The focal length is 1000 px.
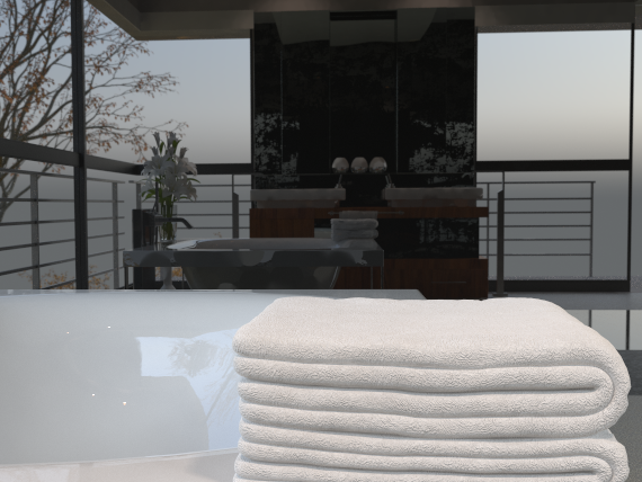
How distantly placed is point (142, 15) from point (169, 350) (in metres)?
1.79

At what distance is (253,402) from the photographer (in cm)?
78

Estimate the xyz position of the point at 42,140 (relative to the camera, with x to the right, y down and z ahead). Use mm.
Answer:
(-1094, -396, 3872)

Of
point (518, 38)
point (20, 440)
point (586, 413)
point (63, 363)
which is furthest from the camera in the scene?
point (518, 38)

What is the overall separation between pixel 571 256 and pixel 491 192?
1.27 ft

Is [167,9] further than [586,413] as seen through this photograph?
Yes

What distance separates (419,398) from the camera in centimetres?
76

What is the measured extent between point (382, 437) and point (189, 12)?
3.29m

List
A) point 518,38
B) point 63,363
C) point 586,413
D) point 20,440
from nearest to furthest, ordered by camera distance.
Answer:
1. point 586,413
2. point 20,440
3. point 63,363
4. point 518,38

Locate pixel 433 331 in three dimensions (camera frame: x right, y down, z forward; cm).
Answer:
(9, 7, 81)

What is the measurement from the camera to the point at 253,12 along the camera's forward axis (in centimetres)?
384

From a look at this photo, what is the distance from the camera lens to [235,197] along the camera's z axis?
152 inches

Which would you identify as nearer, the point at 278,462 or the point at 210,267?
the point at 278,462

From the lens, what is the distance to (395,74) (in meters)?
3.83

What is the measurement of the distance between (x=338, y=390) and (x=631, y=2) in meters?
3.39

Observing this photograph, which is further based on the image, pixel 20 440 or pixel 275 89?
pixel 275 89

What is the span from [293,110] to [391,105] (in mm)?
373

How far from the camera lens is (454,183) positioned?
3844 mm

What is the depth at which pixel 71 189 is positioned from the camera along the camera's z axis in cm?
388

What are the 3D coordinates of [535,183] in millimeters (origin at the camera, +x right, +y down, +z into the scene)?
(806, -217, 3836)

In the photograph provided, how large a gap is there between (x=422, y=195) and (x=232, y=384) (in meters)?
1.61

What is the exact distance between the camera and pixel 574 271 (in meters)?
3.85

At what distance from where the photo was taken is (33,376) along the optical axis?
241cm
